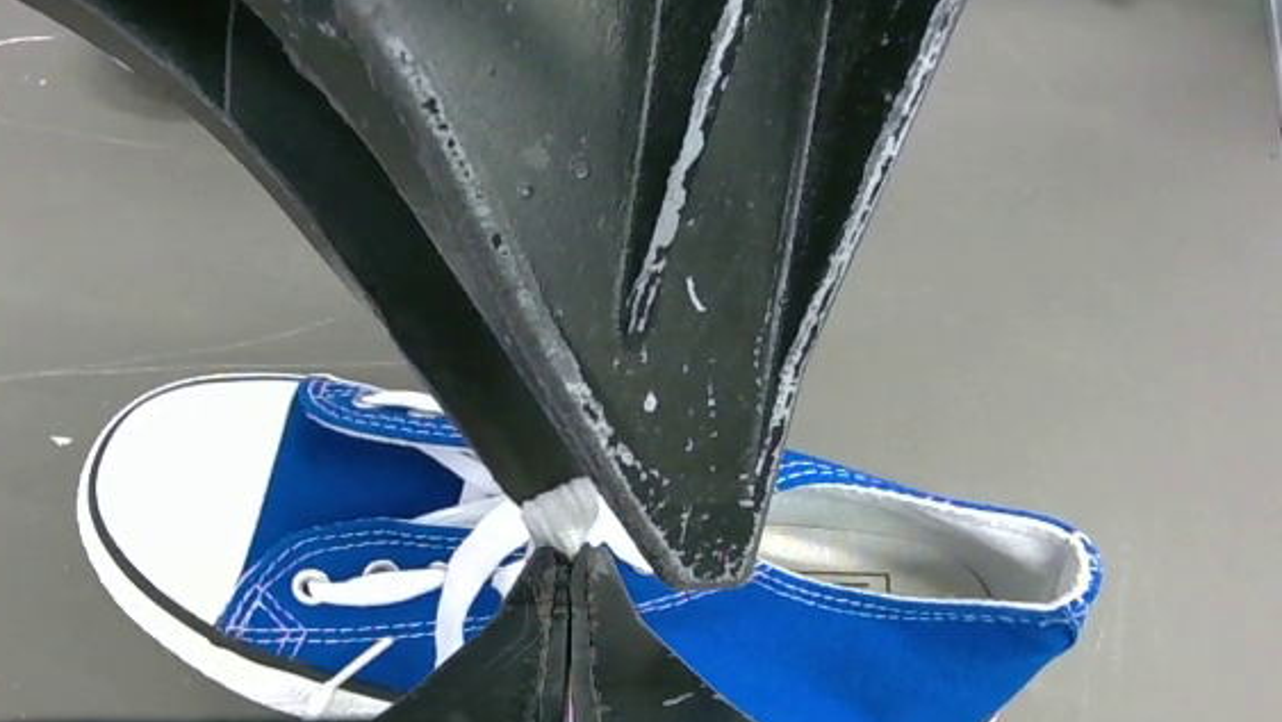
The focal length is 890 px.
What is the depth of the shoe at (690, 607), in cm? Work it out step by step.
Physical span ≈ 24.1 cm
Edge pixels: (78, 509), (1044, 665)
Span in pixels = √((1044 − 78)² + (665 − 509)²) = 979 px
Distance from the camera = focal length × physical span ÷ span in pixels = 890 × 24.1 ÷ 979 = 21.9 cm
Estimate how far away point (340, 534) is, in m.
0.222
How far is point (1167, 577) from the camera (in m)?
0.276
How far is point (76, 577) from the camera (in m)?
0.258
